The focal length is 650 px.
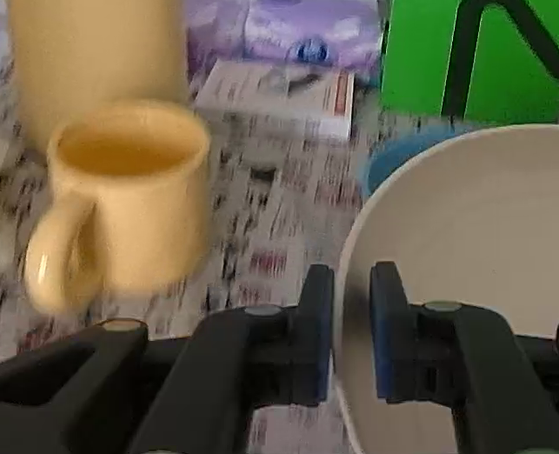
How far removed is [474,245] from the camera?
0.20 metres

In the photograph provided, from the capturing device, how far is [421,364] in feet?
0.33

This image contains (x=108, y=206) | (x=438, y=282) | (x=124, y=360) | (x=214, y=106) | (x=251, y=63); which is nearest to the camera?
(x=124, y=360)

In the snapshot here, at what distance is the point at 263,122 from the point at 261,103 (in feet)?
0.05

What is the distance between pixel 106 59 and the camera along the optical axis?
43.2 centimetres

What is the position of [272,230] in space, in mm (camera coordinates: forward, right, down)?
(425, -5, 2)

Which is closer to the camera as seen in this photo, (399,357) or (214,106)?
(399,357)

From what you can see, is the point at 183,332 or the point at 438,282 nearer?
the point at 438,282

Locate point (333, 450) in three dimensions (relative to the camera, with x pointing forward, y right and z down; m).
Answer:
(0.290, 0.023, 0.105)

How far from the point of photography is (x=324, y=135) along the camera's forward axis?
52.8 centimetres

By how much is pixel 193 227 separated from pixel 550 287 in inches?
8.47

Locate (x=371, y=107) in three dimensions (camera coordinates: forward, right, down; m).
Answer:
(0.584, 0.084, -0.109)

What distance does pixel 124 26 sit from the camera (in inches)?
16.72

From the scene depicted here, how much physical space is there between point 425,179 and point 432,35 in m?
0.39

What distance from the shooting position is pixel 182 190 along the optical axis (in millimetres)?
345

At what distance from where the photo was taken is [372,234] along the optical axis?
175 millimetres

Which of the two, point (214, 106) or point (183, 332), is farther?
point (214, 106)

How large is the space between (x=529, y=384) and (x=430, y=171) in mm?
123

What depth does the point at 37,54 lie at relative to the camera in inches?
16.97

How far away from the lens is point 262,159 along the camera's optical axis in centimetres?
49.7

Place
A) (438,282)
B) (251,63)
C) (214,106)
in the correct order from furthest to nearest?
(251,63), (214,106), (438,282)

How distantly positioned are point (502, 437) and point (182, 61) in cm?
45.5
